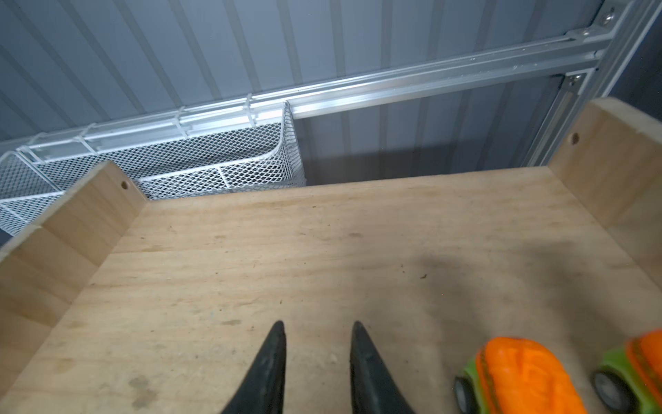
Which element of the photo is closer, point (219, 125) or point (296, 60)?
point (296, 60)

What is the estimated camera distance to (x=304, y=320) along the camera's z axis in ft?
0.46

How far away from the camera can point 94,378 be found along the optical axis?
0.452 feet

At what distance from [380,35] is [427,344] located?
0.966 feet

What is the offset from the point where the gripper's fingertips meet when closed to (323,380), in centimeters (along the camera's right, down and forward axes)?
(0.4, 3.5, 2.4)

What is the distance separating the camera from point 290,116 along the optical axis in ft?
0.97

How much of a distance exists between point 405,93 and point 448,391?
0.29 m

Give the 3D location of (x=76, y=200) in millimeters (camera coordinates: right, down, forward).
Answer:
(-192, 0, 184)

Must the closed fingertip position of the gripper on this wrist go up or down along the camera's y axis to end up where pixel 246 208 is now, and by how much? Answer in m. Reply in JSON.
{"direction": "up", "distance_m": 0.044}

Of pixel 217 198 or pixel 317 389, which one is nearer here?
pixel 317 389

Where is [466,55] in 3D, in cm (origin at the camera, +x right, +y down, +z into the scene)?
(18.2, -16.8, 28.6)

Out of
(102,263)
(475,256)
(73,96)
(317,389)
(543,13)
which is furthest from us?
(73,96)

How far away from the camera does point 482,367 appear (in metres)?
0.09

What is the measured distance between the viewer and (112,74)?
11.61 inches

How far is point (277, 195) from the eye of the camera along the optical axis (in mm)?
217

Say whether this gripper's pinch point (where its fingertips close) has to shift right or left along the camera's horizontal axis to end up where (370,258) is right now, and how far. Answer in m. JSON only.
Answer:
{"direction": "right", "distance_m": 0.036}

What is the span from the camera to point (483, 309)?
12.6 cm

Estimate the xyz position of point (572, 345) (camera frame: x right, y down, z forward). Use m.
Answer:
(0.120, 0.064, 0.110)

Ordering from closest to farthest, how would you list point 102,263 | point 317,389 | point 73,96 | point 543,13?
point 317,389
point 102,263
point 543,13
point 73,96

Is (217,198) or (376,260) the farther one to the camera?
(217,198)

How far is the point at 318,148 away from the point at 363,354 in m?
0.32

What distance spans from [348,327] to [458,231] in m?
0.10

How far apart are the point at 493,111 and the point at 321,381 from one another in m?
0.40

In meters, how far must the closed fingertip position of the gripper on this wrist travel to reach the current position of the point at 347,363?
0.04

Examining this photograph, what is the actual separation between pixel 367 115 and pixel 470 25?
5.73 inches

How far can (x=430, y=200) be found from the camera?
0.18 m

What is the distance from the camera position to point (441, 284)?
0.456ft
